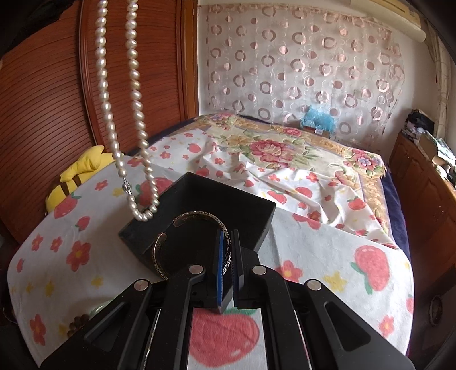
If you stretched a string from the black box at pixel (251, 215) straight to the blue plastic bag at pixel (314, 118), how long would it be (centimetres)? Looks like 184.8 cm.
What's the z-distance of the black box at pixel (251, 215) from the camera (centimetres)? The camera is 21.3 cm from the black box at pixel (251, 215).
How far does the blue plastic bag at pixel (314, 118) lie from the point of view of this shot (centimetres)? The camera is 160.3 cm from the blue plastic bag at pixel (314, 118).
